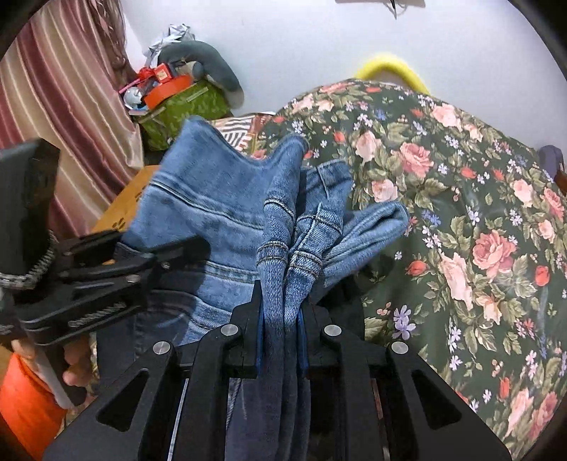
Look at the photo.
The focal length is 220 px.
How far from the camera would you say the dark floral bedspread at (460, 213) is? (in metres) Depth: 0.188 m.
What's the depth to pixel (331, 345)? (in metres) Its depth is about 0.073 m.
Tell me the distance from the viewpoint to the green patterned box at (184, 109). (in metres) Looks like 0.996 m.
Pixel (223, 76) is how far from the camera? (in metres) Looks like 1.006 m.
Estimate the camera's range to pixel (203, 112). (in metres) I'd estimate 1.107 m.
